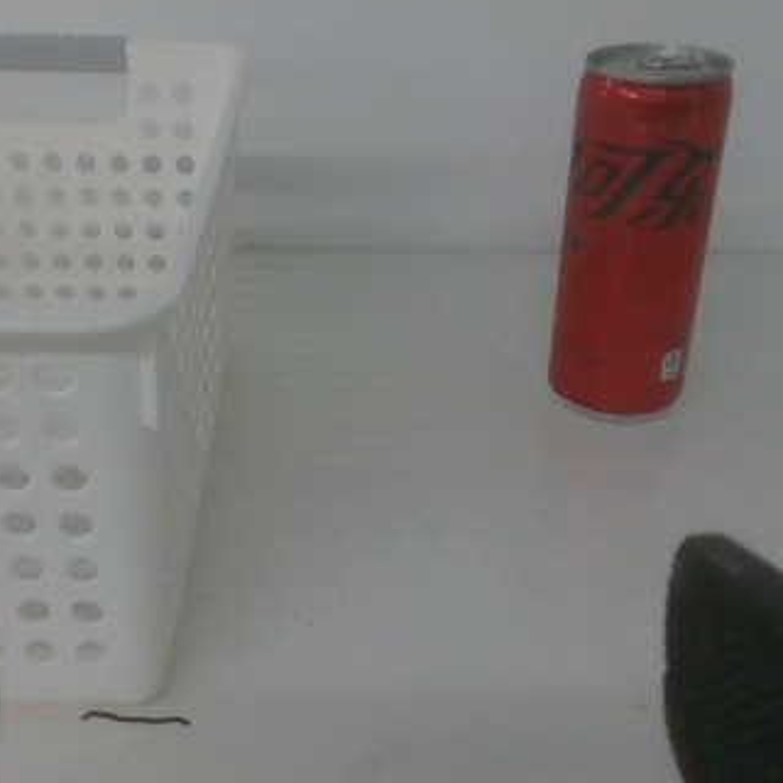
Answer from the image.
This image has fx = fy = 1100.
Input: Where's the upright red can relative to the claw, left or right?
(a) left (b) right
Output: (b)
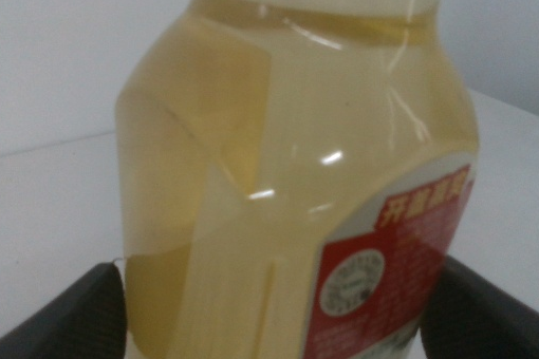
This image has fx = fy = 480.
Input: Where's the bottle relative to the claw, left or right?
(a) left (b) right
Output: (b)
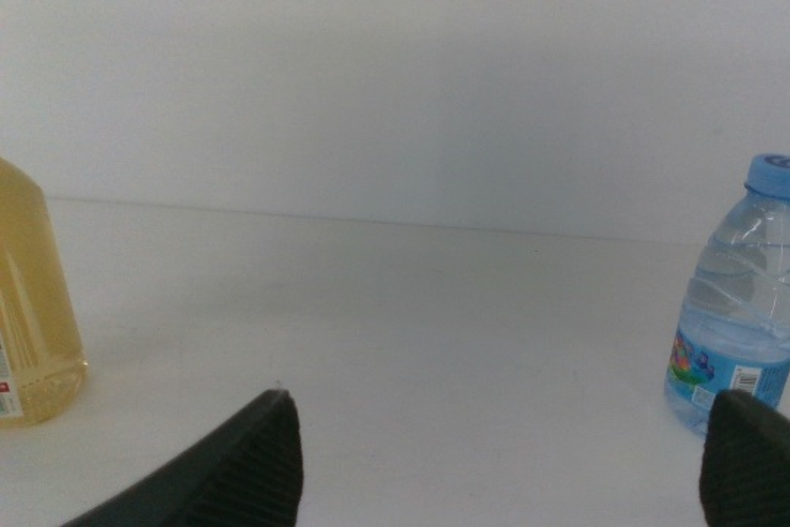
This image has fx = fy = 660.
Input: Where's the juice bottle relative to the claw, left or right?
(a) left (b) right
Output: (a)
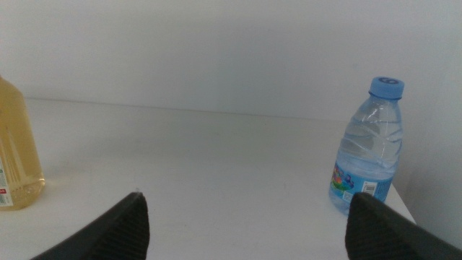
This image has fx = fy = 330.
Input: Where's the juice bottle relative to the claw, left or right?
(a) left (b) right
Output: (a)
